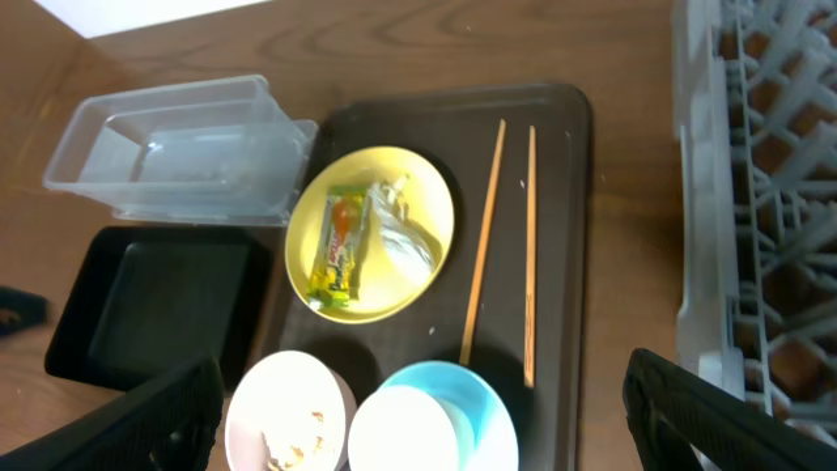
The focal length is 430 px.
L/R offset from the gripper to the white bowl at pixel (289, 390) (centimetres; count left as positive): +11.7
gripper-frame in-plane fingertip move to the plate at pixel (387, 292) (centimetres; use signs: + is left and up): [+2.8, -14.9]
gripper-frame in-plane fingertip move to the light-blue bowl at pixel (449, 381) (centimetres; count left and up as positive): [-2.5, -15.9]
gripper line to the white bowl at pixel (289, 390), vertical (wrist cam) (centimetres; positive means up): -22.3
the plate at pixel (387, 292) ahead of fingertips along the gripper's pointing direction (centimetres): 27.5
